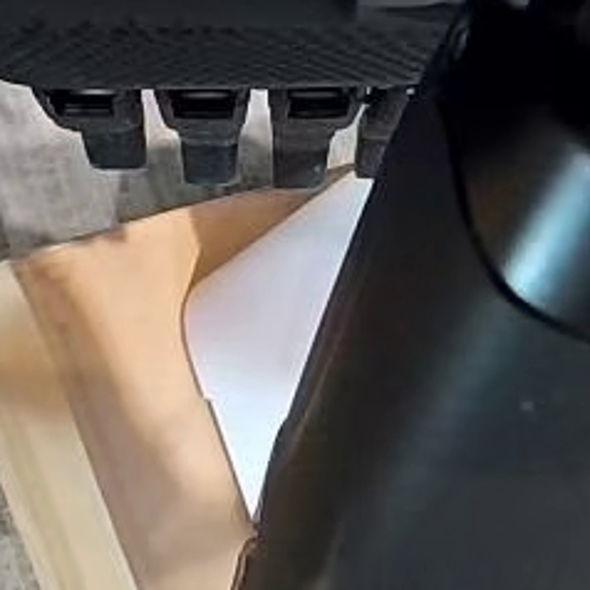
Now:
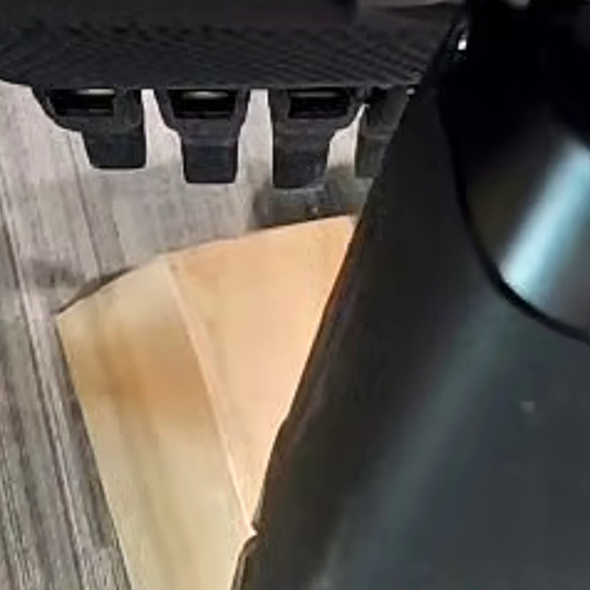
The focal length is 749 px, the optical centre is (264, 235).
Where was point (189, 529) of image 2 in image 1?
[72, 519]
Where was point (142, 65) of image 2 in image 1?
on the gripper
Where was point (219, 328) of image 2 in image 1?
[76, 325]
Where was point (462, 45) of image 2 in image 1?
on the gripper
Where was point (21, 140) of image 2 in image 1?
out of view
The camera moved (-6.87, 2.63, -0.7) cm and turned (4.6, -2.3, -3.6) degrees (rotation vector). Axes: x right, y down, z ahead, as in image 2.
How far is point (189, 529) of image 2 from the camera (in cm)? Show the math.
Same point in image 1: (72, 519)
Lens distortion: small
Without the rotation = (72, 519) rotated by (-4.6, 2.3, 3.6) degrees = (78, 575)
Disparity in x = 78 − 189 = -111 px
Pixels from centre = 78 − 264 = -186 px
Depth = (focal length × move right − pixels from centre × move ahead) ÷ disparity = (749 × (-6.87) − (-186) × (-0.7)) ÷ (-111) = (-5145.63 − 130.2) ÷ (-111) = -5275.83 ÷ (-111) = 47.5 cm
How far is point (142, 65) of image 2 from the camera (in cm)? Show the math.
Same point in image 1: it moves with the camera, so can't triangulate
Depth ≈ 8.7 cm
